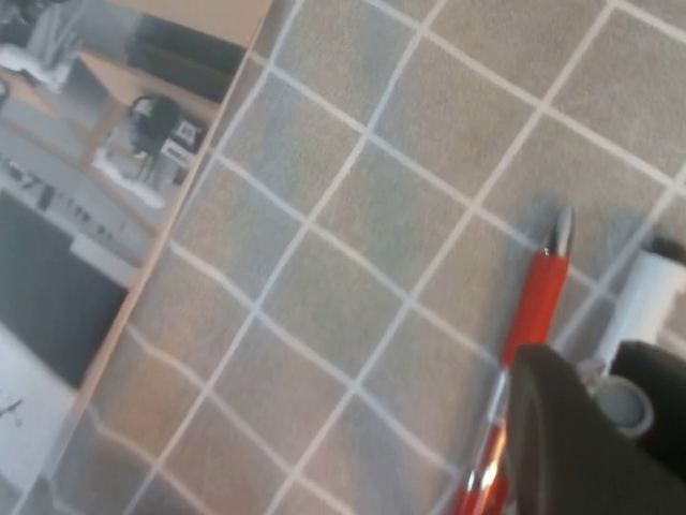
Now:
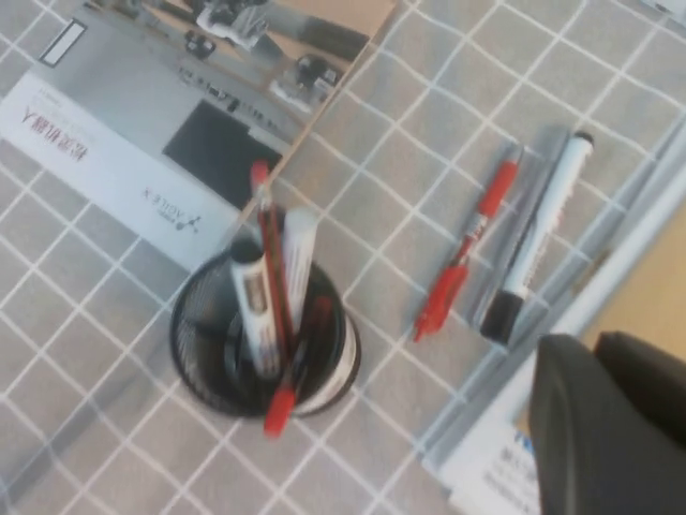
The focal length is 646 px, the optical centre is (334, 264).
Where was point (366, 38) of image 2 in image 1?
[240, 50]
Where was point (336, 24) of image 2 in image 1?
[185, 26]
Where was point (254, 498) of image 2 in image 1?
out of view
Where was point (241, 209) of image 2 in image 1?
[78, 387]
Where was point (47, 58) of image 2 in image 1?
out of view
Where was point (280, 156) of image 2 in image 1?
[124, 289]
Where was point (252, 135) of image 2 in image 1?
[78, 253]
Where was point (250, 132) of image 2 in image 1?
[74, 247]
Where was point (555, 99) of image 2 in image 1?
[615, 146]
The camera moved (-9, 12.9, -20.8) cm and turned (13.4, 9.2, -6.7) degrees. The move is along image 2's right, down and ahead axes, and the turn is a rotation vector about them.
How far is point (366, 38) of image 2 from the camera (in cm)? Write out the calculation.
Same point in image 1: (240, 50)
Lens distortion: small
Corrected for the turn = (240, 50) rotated by (-13.4, -9.2, 6.7) degrees = (155, 189)
Parallax in x = 155 − 366 = -211 px
Pixels from centre = 155 − 334 = -179 px
Depth = (focal length × move right − pixels from centre × move ahead) / parallax = (646 × (-9) − (-179) × (-20.8)) / (-211) = (-5814 − 3723.2) / (-211) = -9537.2 / (-211) = 45.2 cm
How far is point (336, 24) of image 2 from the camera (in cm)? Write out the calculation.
Same point in image 1: (185, 26)
Lens distortion: small
Corrected for the turn = (185, 26) rotated by (-13.4, -9.2, 6.7) degrees = (103, 158)
Parallax in x = 103 − 336 = -233 px
Pixels from centre = 103 − 334 = -231 px
Depth = (focal length × move right − pixels from centre × move ahead) / parallax = (646 × (-9) − (-231) × (-20.8)) / (-233) = (-5814 − 4804.8) / (-233) = -10618.8 / (-233) = 45.6 cm
